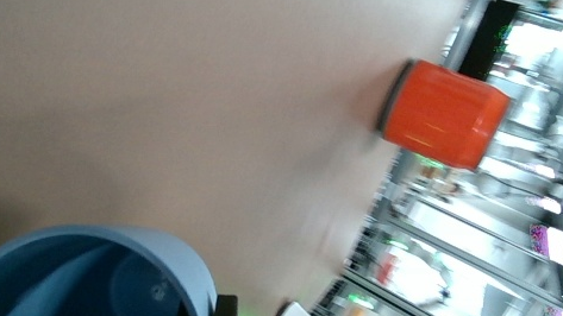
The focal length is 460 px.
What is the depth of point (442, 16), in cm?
107.9
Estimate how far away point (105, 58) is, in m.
0.24
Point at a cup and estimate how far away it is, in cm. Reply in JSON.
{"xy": [33, 314], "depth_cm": 17.4}
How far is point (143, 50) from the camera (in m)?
0.26
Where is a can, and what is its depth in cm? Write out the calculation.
Position in the image: (444, 114)
Endpoints: (425, 157), (458, 74)
Size in the image = √((458 - 425)² + (157 - 74)²) = 89 px
Physical size ≈ 16.9 cm
Distance from the camera = focal length × physical size / size in the image = 460 × 16.9 / 89 = 87.3 cm
